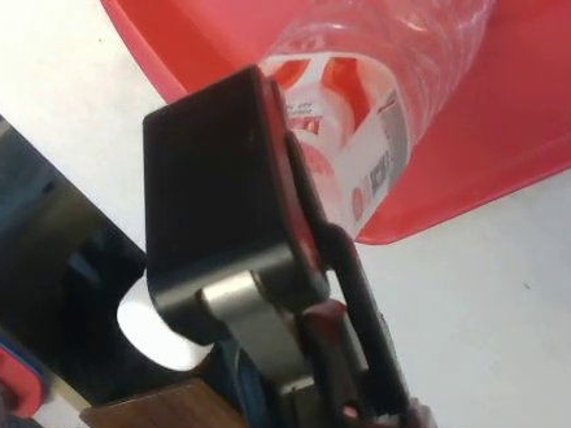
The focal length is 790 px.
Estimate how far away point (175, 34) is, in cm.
45.1
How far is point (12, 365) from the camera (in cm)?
122.2
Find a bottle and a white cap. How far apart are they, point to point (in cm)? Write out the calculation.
Bottle: pixel (367, 70), depth ≈ 27.3 cm
White cap: pixel (142, 324), depth ≈ 24.8 cm
Difference in the image plane ≈ 11.6 cm
Depth difference = 27.3 - 24.8 = 2.5 cm
Total distance = √(difference in the image plane² + depth difference²) = √(11.6² + 2.5²) = 11.9 cm
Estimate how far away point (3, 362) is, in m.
1.232
